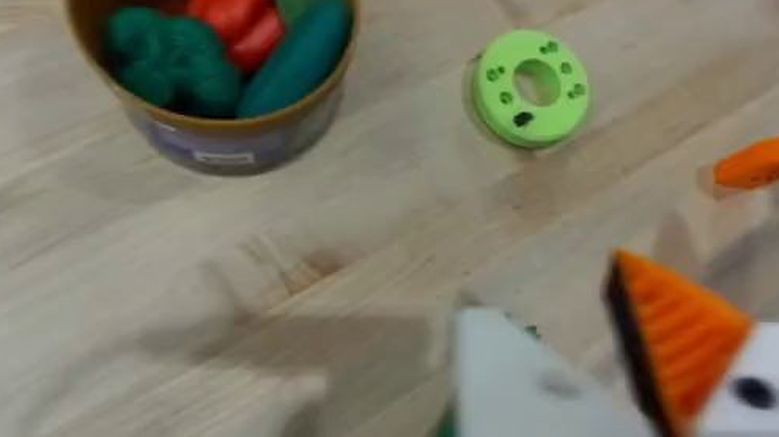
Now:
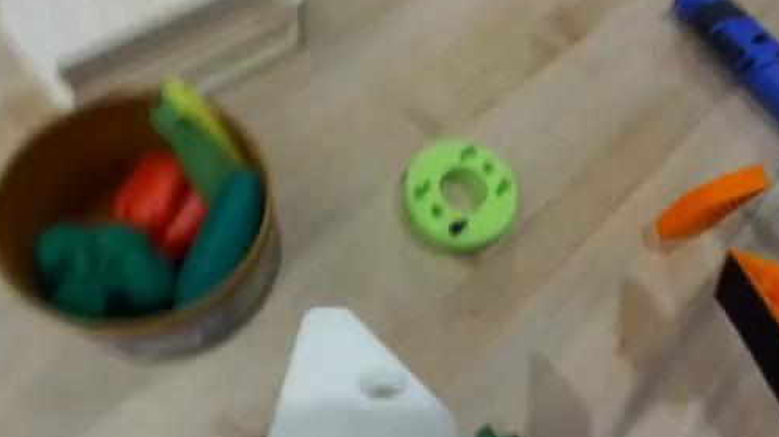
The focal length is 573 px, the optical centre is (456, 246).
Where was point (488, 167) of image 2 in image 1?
[566, 67]
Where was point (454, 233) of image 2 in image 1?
[517, 124]
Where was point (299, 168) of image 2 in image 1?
[375, 20]
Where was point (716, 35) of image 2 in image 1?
out of view
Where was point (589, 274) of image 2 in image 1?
[636, 199]
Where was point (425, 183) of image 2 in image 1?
[499, 67]
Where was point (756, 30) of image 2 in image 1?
out of view
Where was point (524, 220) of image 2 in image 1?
[586, 131]
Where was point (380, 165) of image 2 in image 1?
[456, 38]
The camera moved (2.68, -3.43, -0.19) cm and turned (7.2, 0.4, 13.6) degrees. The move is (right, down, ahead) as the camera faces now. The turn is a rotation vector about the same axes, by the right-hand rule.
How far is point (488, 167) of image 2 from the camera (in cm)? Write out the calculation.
Same point in image 1: (566, 67)
Lens distortion: small
With the camera's turn undone = (566, 67) rotated by (-7.2, -0.4, -13.6) degrees = (523, 124)
Disparity in y = 124 − 167 = -43 px
Pixels from centre = 124 − 246 = -122 px
Depth = (focal length × move down − pixels from centre × move ahead) / disparity = (573 × (-3.43) − (-122) × (-0.19)) / (-43) = (-1965.39 − 23.18) / (-43) = -1988.57 / (-43) = 46.2 cm
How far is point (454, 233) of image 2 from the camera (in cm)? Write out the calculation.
Same point in image 1: (517, 124)
Lens distortion: small
With the camera's turn undone = (517, 124) rotated by (-7.2, -0.4, -13.6) degrees = (490, 187)
Disparity in y = 187 − 233 = -46 px
Pixels from centre = 187 − 246 = -59 px
Depth = (focal length × move down − pixels from centre × move ahead) / disparity = (573 × (-3.43) − (-59) × (-0.19)) / (-46) = (-1965.39 − 11.21) / (-46) = -1976.6 / (-46) = 43.0 cm
